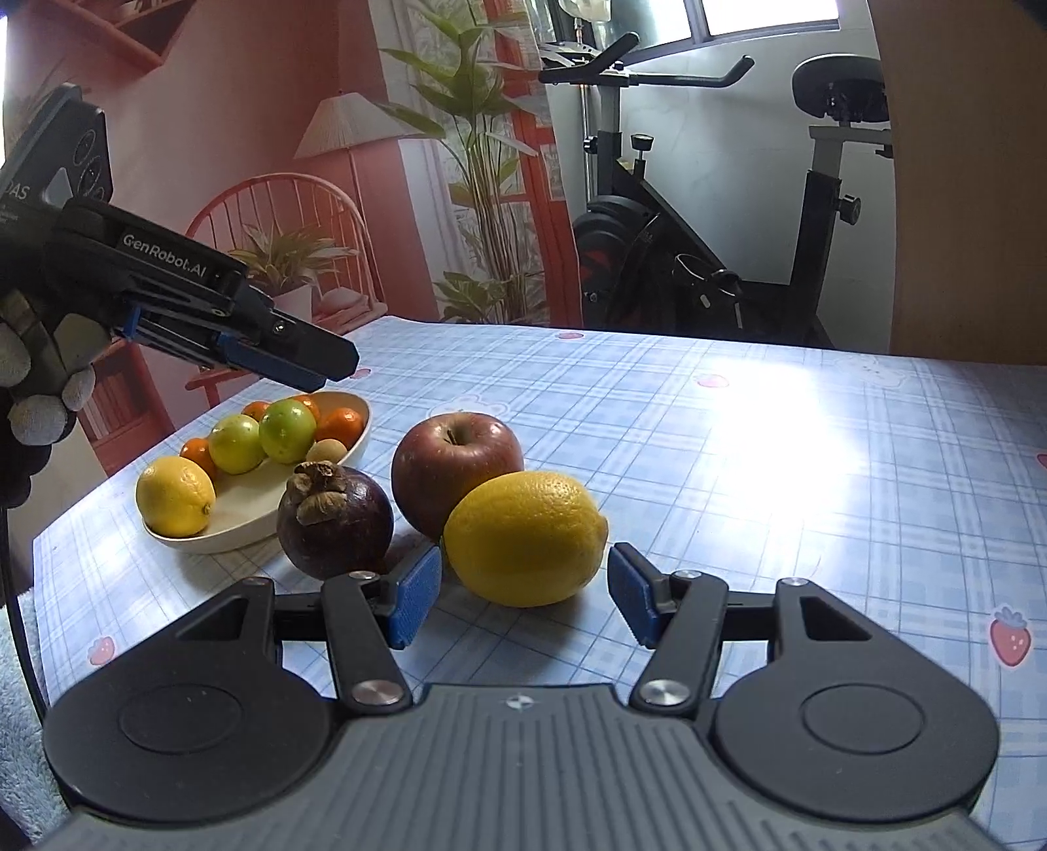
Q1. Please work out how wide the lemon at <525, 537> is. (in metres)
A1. 0.051 m

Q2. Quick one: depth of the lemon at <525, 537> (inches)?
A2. 5.7 in

